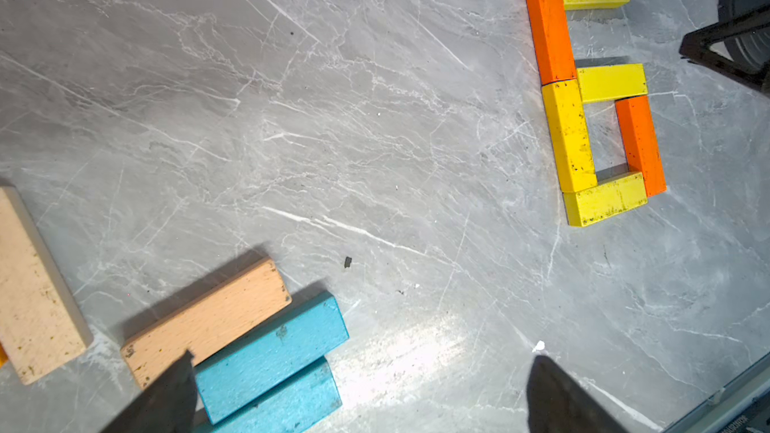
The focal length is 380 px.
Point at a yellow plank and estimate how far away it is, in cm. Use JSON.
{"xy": [565, 114], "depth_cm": 33.2}
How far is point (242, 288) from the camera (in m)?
0.226
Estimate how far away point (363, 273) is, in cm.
26.9
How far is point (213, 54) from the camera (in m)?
0.245
